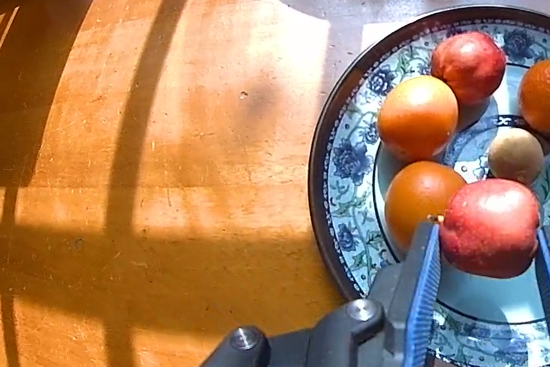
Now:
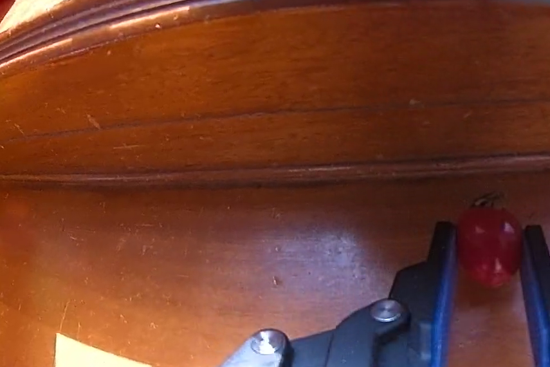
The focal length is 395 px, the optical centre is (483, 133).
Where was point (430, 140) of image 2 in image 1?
out of view
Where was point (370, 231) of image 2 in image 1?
out of view
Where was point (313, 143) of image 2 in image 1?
out of view
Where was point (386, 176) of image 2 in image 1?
out of view
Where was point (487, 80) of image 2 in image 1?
out of view
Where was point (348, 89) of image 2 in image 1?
out of view
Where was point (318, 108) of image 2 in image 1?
out of view
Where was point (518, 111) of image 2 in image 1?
out of view
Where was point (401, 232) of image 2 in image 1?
out of view
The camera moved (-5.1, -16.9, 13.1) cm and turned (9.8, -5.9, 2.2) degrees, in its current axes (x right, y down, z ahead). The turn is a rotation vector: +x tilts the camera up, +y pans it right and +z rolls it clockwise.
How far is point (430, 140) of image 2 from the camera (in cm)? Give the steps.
Same point in image 1: out of view, so can't triangulate
Estimated depth: about 14.1 cm
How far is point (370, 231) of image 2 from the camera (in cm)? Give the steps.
Same point in image 1: out of view, so can't triangulate
Estimated depth: about 14.3 cm
